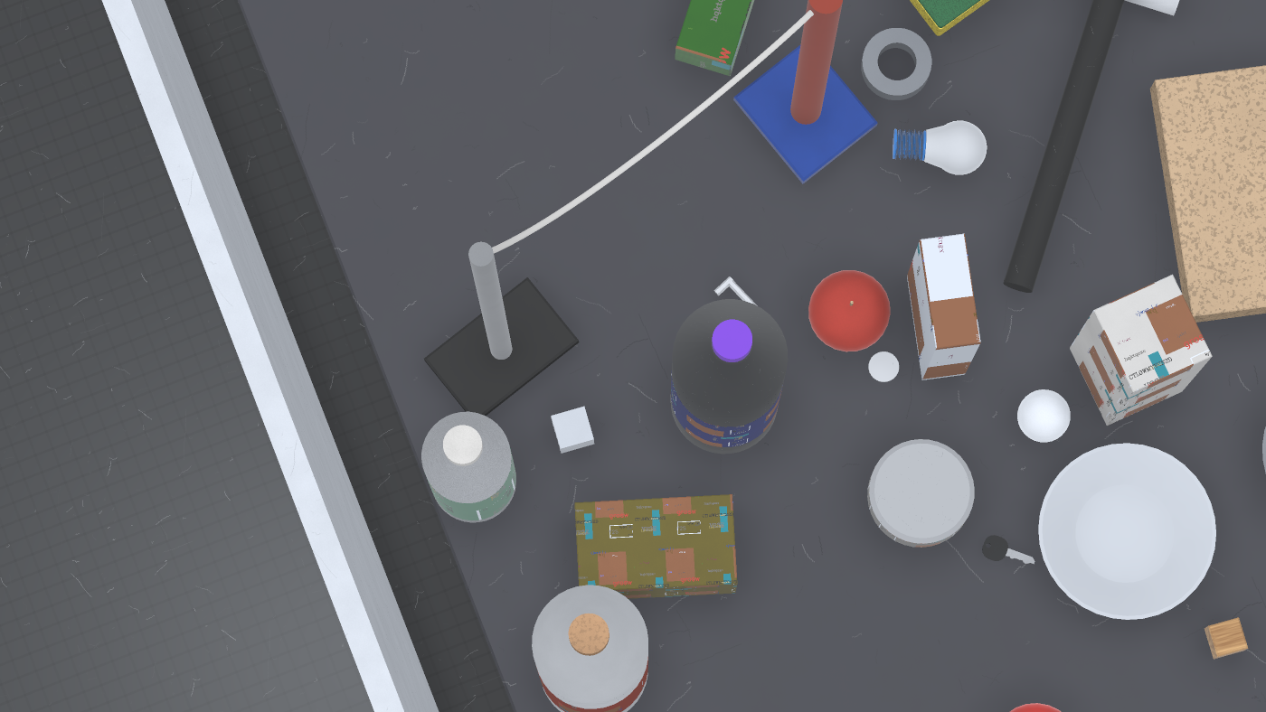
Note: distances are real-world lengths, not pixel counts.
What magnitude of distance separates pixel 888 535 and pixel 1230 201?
0.390m

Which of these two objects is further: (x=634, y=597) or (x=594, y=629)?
(x=634, y=597)

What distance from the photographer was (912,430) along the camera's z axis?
11.119ft

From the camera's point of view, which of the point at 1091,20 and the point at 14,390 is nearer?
the point at 1091,20

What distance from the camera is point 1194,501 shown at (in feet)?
11.032

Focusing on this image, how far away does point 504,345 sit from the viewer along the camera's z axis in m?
3.320

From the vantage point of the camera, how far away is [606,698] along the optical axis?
10.245 ft

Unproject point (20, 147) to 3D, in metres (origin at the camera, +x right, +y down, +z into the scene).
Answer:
(-0.629, -0.214, 4.266)

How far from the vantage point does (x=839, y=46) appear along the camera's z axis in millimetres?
3440

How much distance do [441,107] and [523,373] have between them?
0.236 metres

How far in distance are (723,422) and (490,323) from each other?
0.196m

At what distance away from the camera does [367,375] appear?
422.8 cm

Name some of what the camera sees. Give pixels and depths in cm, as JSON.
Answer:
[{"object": "bottle", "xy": [469, 466], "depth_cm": 319.5}, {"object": "box", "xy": [943, 306], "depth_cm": 323.8}]

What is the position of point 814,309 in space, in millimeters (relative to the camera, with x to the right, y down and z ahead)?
(147, -38, 3359)

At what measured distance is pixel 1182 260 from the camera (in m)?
3.381

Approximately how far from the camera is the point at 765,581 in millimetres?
3370

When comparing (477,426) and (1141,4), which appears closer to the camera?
(477,426)

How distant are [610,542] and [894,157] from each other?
0.401m
